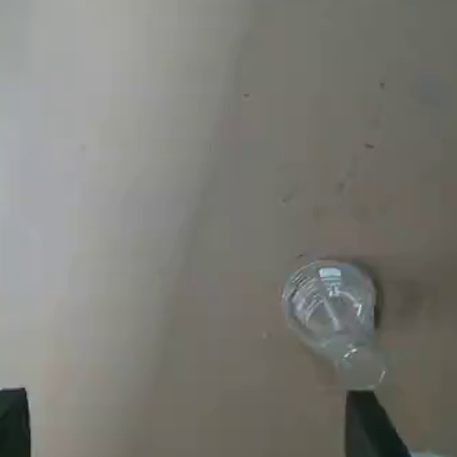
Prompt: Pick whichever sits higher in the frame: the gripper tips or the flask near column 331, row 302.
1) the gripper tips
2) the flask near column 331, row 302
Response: 2)

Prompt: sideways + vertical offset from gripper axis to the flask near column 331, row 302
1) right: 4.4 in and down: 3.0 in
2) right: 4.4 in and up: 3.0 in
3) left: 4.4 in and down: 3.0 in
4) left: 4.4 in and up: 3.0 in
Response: 1)

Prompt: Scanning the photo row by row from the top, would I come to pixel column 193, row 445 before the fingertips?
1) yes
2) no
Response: 2)

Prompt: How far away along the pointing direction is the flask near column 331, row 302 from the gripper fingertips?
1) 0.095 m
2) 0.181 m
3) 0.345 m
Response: 3)

